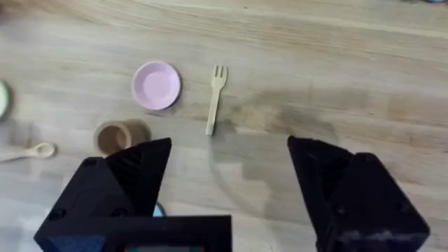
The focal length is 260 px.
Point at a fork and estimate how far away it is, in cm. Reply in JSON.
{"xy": [215, 99], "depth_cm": 41.2}
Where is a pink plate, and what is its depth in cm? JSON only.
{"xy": [155, 86], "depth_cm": 41.5}
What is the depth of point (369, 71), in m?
0.39
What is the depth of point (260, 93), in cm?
40.8
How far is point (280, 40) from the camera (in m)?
0.41
